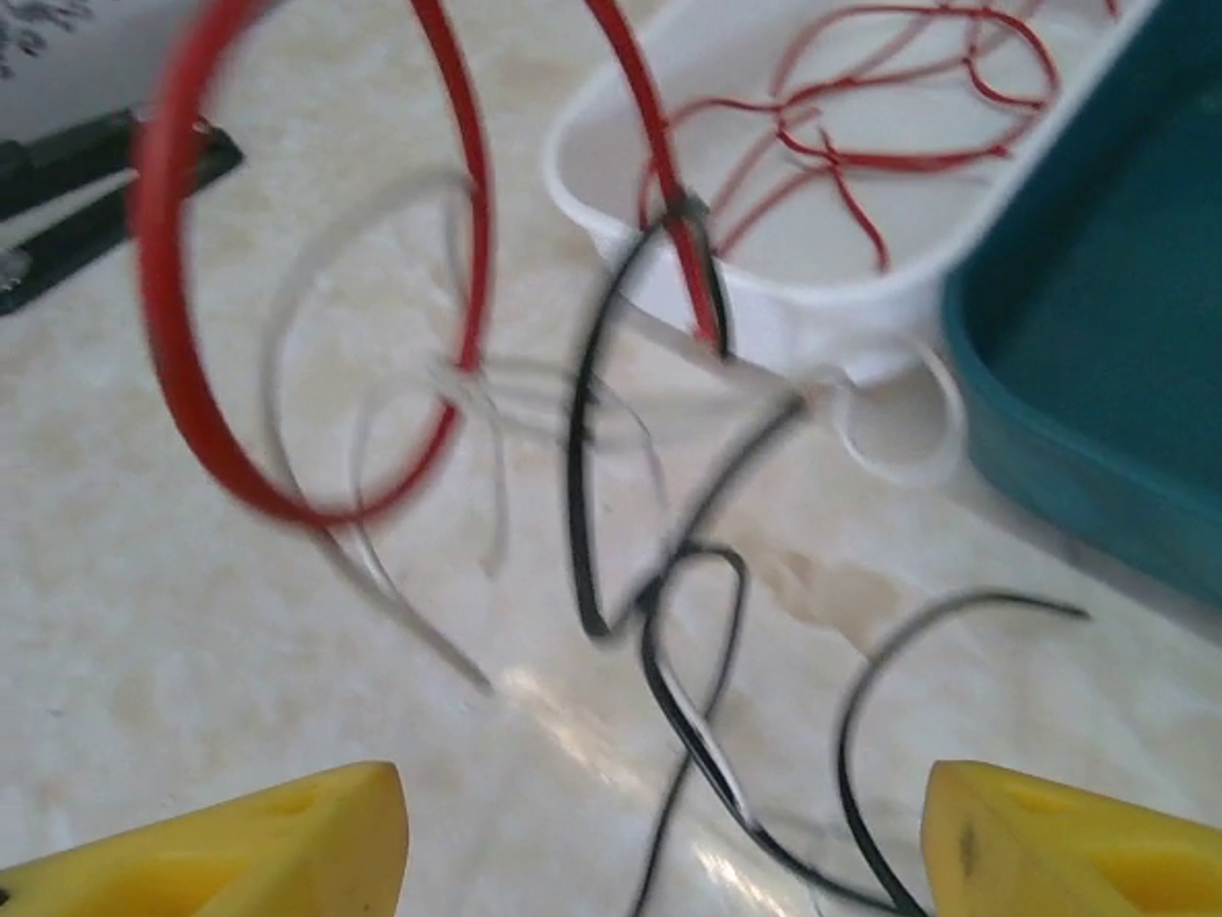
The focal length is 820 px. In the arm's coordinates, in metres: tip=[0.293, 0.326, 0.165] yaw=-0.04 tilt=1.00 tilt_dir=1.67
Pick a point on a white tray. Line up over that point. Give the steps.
White tray: at (814, 302)
Spot straight below the gripper: (783, 901)
Error right in the image ≈ 0.027 m
Error up in the image ≈ 0.148 m
Image right, in the arm's axes = (cos(yaw), sin(yaw)) = (cos(-0.04), sin(-0.04)) = (0.999, -0.040)
Image up, in the arm's axes = (-sin(yaw), cos(yaw)) = (0.040, 0.999)
Move = error right × image right + error up × image up = 0.027 × (0.999, -0.040) + 0.148 × (0.040, 0.999) = (0.033, 0.147) m
New position = tip + move = (0.293, 0.326) + (0.033, 0.147) = (0.326, 0.473) m
Length of the move = √(0.033² + 0.147²) = 0.151 m
Lined up before the move (within 0.02 m)? 0.151 ≥ 0.02, so no
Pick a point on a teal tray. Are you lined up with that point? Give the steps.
Teal tray: at (1136, 310)
Spot straight below the gripper: (783, 901)
Error right in the image ≈ 0.140 m
Error up in the image ≈ 0.182 m
Image right, in the arm's axes = (cos(yaw), sin(yaw)) = (cos(-0.04), sin(-0.04)) = (0.999, -0.040)
Image up, in the arm's axes = (-sin(yaw), cos(yaw)) = (0.040, 0.999)
Move = error right × image right + error up × image up = 0.140 × (0.999, -0.040) + 0.182 × (0.040, 0.999) = (0.147, 0.176) m
New position = tip + move = (0.293, 0.326) + (0.147, 0.176) = (0.440, 0.502) m
Length of the move = √(0.147² + 0.176²) = 0.229 m
Lined up (within 0.02 m)? 0.229 ≥ 0.02, so no
